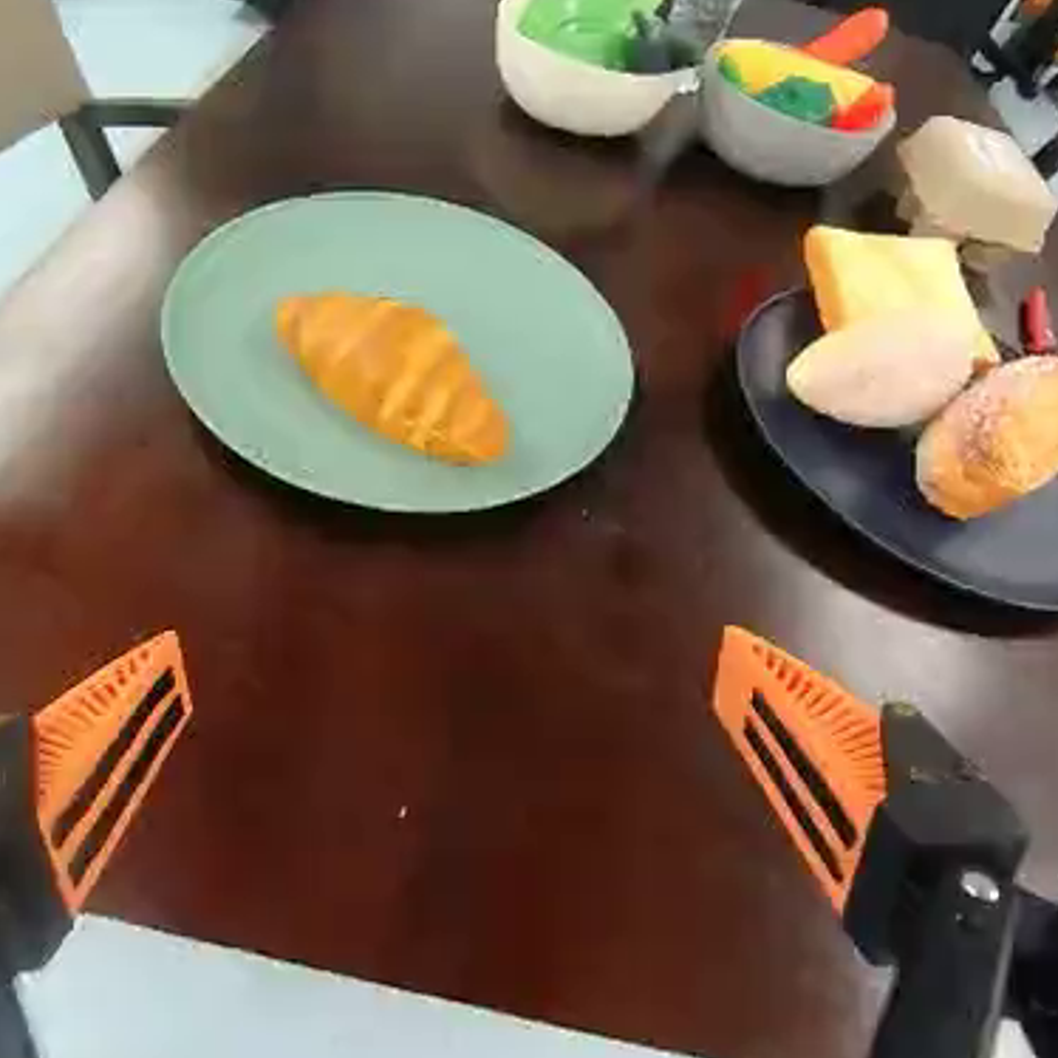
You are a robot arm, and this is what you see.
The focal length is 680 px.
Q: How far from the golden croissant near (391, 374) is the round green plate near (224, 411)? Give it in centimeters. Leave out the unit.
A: 8
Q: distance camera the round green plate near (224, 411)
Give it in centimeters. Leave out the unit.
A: 33
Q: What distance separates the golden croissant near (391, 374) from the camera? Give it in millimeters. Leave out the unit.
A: 322
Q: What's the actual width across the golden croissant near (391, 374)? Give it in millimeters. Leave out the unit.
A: 67
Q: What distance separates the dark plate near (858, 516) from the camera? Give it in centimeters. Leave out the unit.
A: 37
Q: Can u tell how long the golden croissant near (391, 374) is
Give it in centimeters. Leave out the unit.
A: 14
